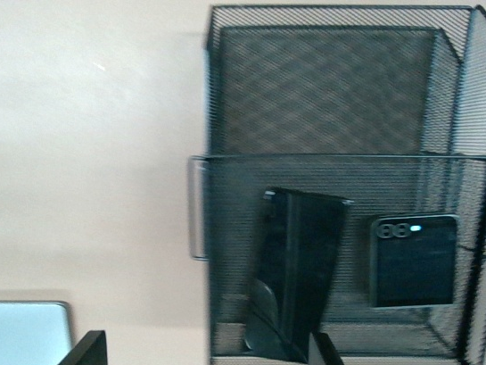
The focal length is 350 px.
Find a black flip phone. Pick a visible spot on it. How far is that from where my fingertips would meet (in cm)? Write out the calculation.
Where the fingertips would meet: pixel (211, 341), depth ~ 16.4 cm
Black flip phone: pixel (413, 247), depth ~ 29.0 cm
Forward = object depth - fingertip depth = 29.0 - 16.4 = 12.6 cm
Right of the fingertips ~ 16.2 cm
Down from the fingertips ~ -3.3 cm
Straight-line distance = sqrt(forward**2 + right**2 + down**2) = sqrt(12.6**2 + 16.2**2 + (-3.3)**2) = 20.8 cm
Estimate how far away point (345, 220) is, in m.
0.277
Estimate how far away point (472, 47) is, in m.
0.317
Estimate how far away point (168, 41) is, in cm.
38.7
